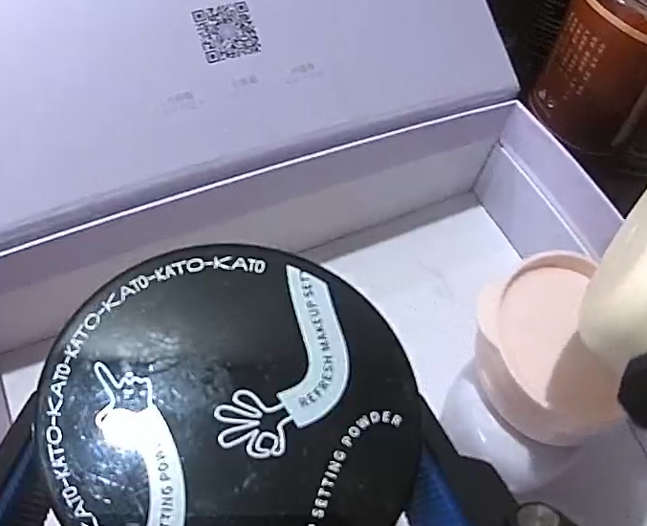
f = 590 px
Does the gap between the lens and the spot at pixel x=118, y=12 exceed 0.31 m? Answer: no
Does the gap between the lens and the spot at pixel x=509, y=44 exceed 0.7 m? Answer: no
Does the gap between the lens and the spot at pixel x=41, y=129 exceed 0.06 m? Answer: yes
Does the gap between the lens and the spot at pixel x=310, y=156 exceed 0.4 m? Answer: no
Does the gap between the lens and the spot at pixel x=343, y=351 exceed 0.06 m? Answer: yes
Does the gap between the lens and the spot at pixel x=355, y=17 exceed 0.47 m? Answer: no
